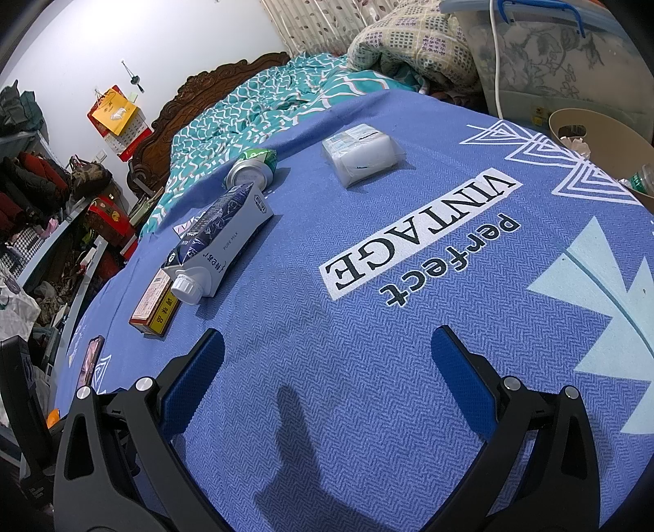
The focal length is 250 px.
(1) For this image, determine the depth of pixel (230, 214).
Solution: 219 millimetres
(2) If I'm looking through this camera, how far away is pixel (175, 320)?
Solution: 219 millimetres
(3) Depth to pixel (190, 231), please.
Solution: 213 millimetres
(4) What's the distance from my viewpoint to pixel (196, 233)?
Solution: 202 millimetres
(5) How far off is pixel (495, 347) from whoever took this picture?
Solution: 93 millimetres
